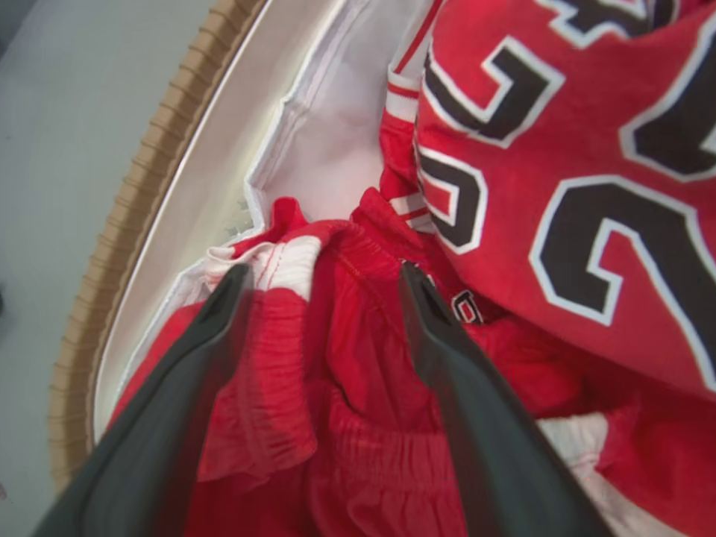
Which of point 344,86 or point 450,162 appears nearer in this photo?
point 450,162

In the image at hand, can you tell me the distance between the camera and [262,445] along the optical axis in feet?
0.324

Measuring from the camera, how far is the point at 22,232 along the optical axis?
0.275m

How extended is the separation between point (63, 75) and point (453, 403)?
400 millimetres

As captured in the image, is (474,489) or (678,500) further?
(678,500)

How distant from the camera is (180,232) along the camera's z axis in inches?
4.84

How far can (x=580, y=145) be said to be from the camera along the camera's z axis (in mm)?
97

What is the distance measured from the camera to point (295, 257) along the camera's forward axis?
0.372 ft

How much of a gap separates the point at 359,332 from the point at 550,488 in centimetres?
8.3

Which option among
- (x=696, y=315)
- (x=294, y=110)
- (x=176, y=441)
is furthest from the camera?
(x=294, y=110)

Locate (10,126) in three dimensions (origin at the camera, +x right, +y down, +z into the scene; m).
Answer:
(-0.316, -0.130, 0.284)

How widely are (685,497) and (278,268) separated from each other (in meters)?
0.138

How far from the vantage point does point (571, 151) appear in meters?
0.099

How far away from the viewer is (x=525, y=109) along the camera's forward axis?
0.312 ft

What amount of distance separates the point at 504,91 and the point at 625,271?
5.7 centimetres

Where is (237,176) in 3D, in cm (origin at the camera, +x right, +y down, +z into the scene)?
(-4.6, -3.6, 13.6)

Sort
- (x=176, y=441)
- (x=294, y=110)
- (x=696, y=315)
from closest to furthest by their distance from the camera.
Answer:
1. (x=176, y=441)
2. (x=696, y=315)
3. (x=294, y=110)

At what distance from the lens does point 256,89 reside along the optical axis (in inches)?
5.03

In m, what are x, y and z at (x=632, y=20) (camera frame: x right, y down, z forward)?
(0.058, -0.052, 0.078)

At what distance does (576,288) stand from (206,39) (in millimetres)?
129

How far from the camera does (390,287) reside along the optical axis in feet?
0.456

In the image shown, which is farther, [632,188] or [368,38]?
[368,38]

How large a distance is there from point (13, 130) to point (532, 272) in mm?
420
